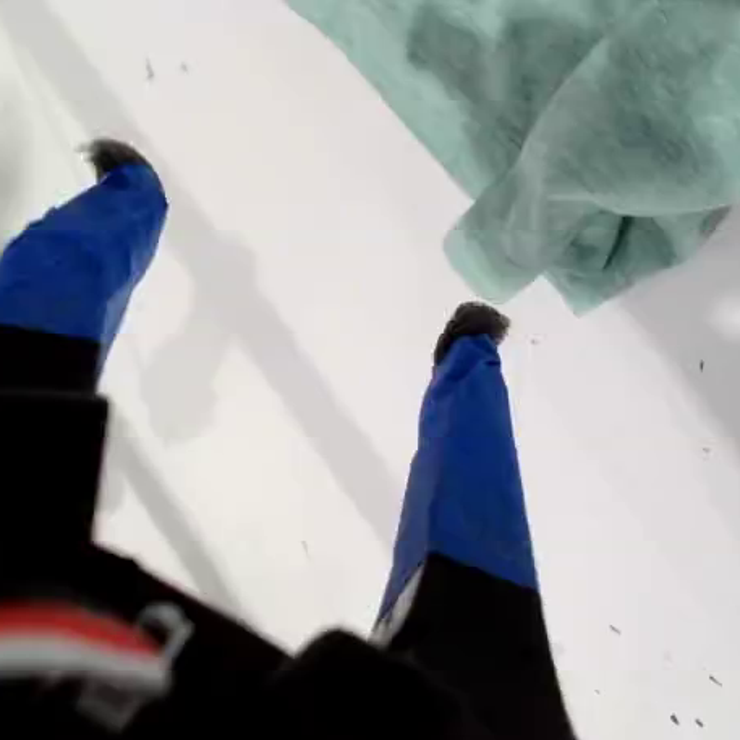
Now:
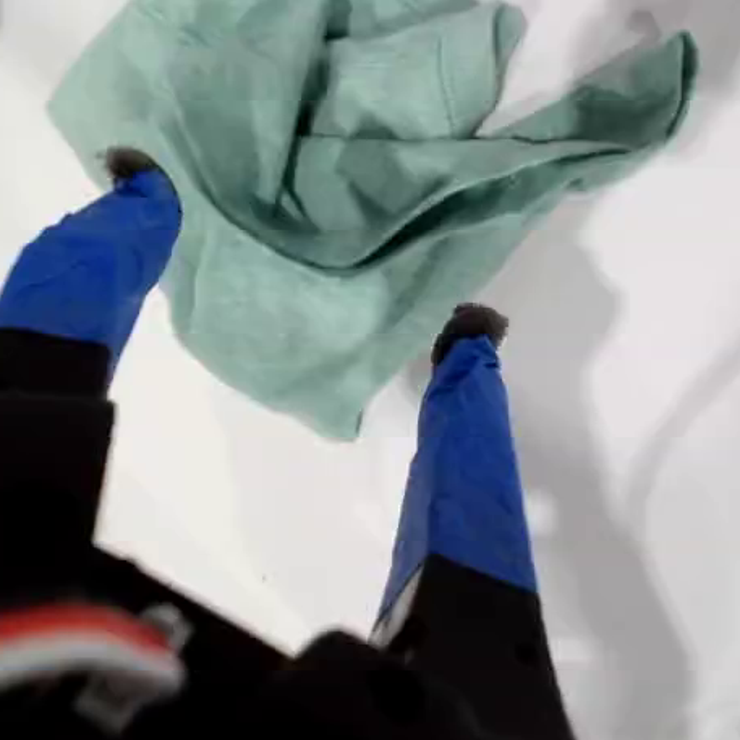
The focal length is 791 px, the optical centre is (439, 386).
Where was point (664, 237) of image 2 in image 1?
out of view
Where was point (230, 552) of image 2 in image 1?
[638, 365]
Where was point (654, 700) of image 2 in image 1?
out of view
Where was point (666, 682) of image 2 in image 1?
out of view
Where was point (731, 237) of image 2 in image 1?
out of view
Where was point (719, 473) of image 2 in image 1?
out of view
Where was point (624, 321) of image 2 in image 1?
out of view
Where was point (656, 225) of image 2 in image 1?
out of view
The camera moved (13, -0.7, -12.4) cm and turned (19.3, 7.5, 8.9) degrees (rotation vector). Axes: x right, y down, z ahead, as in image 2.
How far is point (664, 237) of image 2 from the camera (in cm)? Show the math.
Match in image 1: out of view, so can't triangulate
Depth by eye ~ 25.3 cm
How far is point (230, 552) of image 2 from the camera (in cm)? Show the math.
Match in image 1: (638, 365)
Lens distortion: small
With the camera's turn undone = (638, 365) rotated by (-19.3, -7.5, -8.9) degrees = (552, 612)
Parallax in x = 552 - 230 = 322 px
Pixels from centre = 552 - 439 = 113 px
Depth = (focal length * move right - pixels from centre * move ahead) / parallax = (791 * 13 - 113 * (-12.4)) / 322 = (10283 - (-1401.2)) / 322 = 11684.2 / 322 = 36.3 cm
